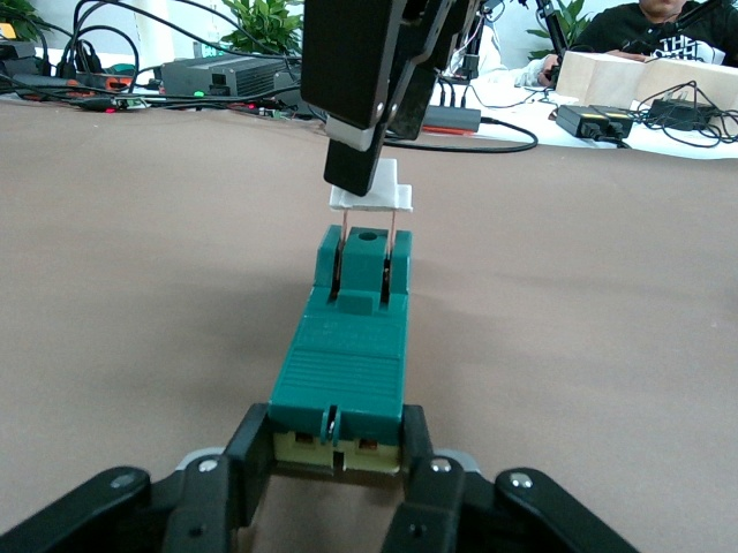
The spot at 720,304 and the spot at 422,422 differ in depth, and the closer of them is the spot at 422,422.
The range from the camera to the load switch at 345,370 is 6 in.
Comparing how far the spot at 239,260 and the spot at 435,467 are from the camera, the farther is the spot at 239,260.
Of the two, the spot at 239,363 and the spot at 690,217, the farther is the spot at 690,217.
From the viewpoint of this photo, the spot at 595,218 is 15 in away.
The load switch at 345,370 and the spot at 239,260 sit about 6 in from each other.
